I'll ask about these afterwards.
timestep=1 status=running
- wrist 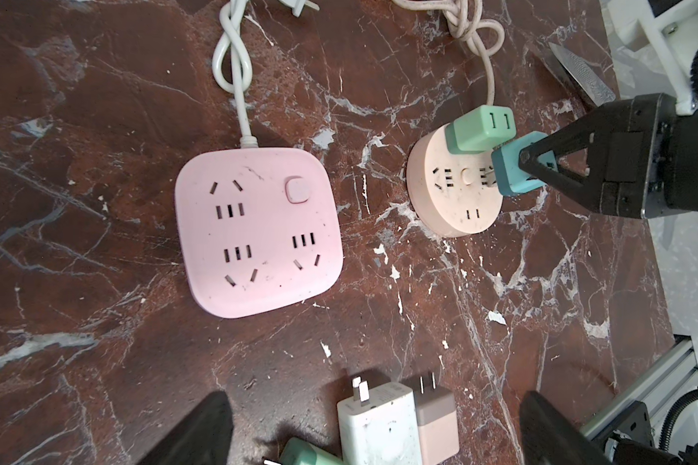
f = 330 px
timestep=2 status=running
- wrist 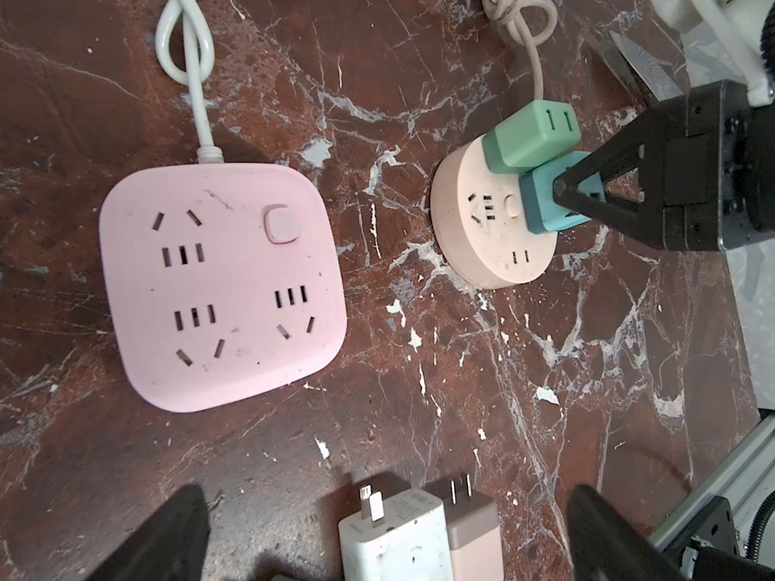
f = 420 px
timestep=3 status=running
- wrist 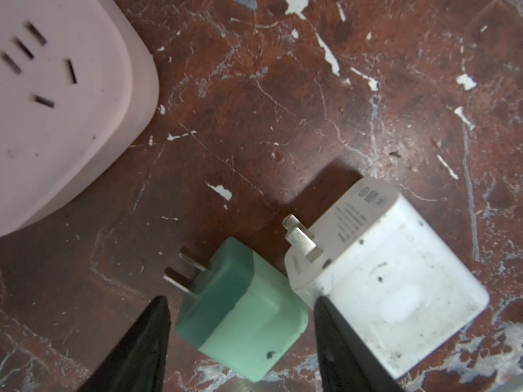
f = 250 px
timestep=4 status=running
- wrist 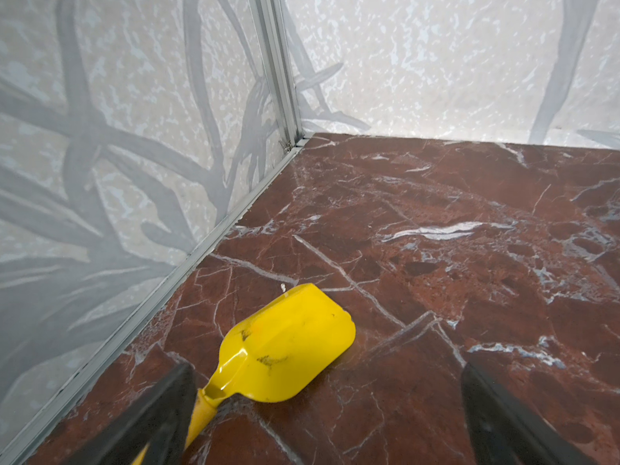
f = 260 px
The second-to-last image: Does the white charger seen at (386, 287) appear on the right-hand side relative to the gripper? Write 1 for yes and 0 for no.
1
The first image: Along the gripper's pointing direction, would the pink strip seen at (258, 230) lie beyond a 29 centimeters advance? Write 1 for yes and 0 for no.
0
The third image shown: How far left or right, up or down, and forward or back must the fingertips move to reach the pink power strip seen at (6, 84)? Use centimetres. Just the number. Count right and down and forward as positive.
[-7.7, -7.5, 2.5]
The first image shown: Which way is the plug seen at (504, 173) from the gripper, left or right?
right
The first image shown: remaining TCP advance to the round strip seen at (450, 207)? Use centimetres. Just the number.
21.1
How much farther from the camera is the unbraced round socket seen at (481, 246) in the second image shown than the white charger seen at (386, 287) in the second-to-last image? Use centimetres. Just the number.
17.6
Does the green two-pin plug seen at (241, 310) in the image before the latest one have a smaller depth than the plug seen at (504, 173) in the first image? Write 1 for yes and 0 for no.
1
